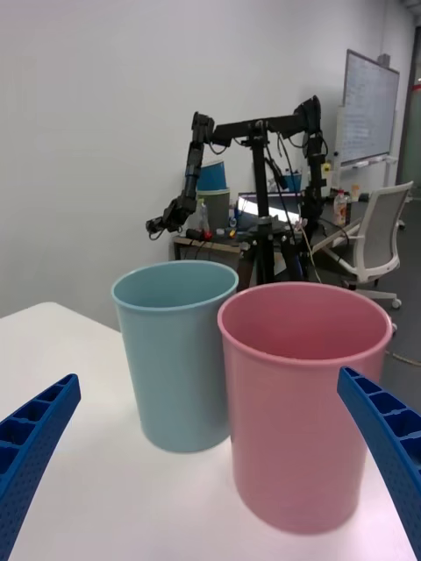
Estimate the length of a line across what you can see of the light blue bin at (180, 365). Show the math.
Actual size ≈ 26.7 cm
Opposite edges: (174, 261), (174, 452)
Apparent size = 452 − 261 = 191 px
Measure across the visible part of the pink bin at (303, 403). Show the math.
Actual size ≈ 26.8 cm
Opposite edges: (265, 522), (313, 283)
Apparent size = √((313 − 265)² + (522 − 283)²) = 244 px
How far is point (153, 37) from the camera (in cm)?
167.1
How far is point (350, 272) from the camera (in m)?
2.167
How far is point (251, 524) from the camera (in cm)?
36.9
